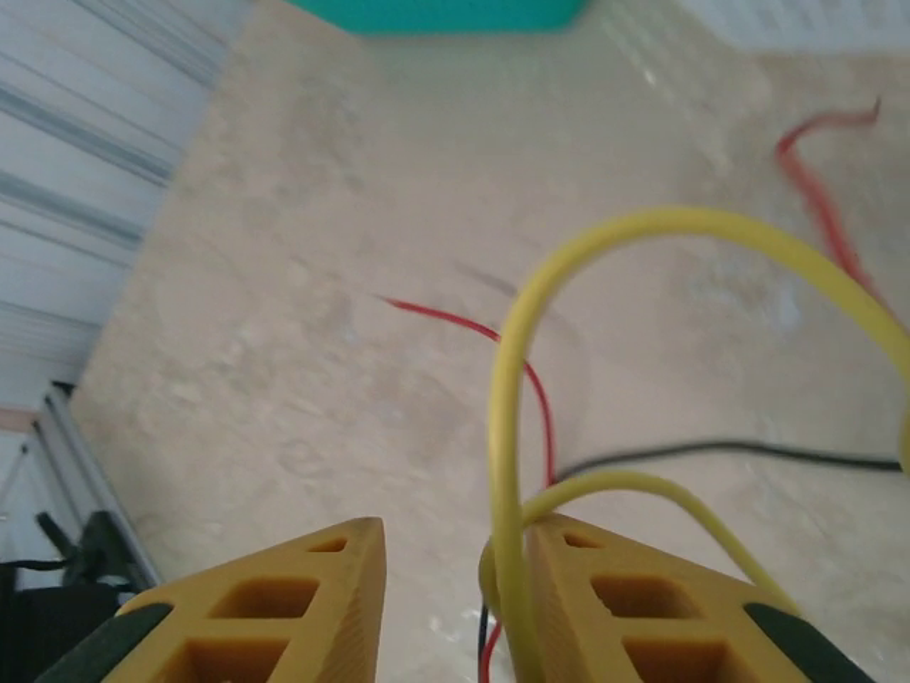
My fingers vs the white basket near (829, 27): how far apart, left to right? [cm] 13.7 centimeters to the right, roughly.
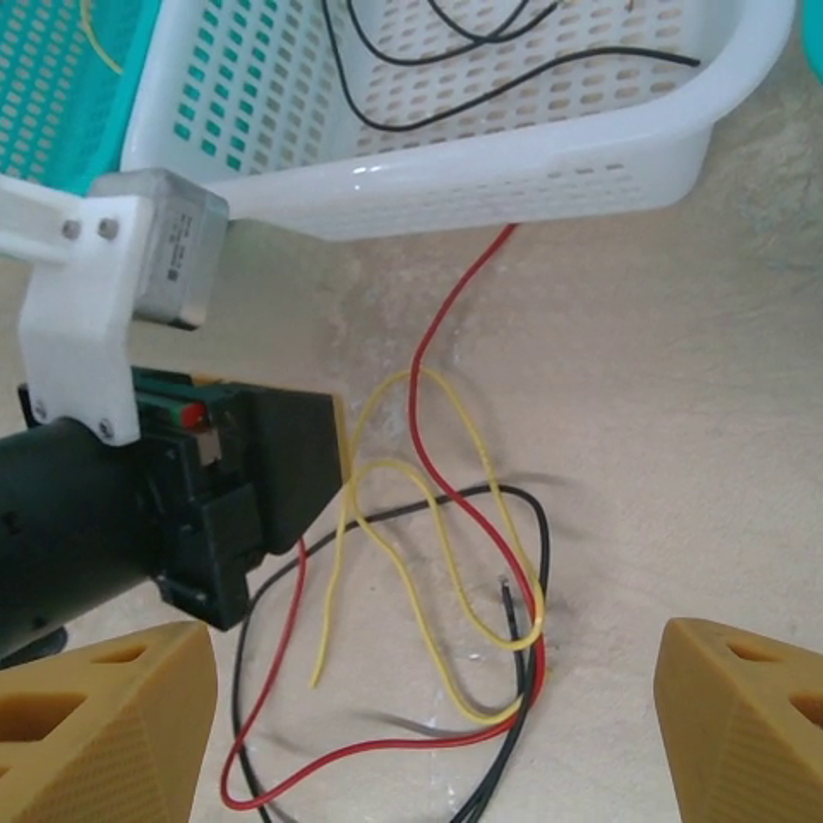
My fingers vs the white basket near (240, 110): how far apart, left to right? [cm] 9.9 centimeters to the left, roughly.
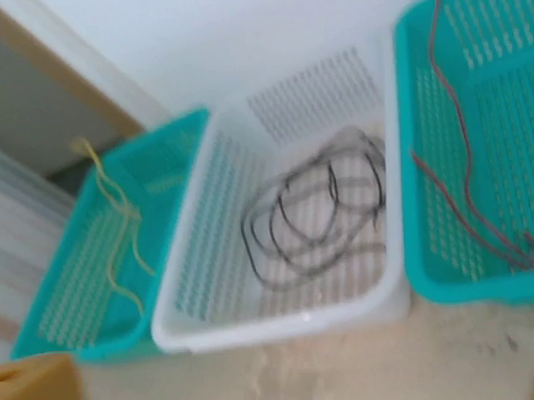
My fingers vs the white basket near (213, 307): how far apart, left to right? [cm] 10.0 centimeters to the left, roughly.
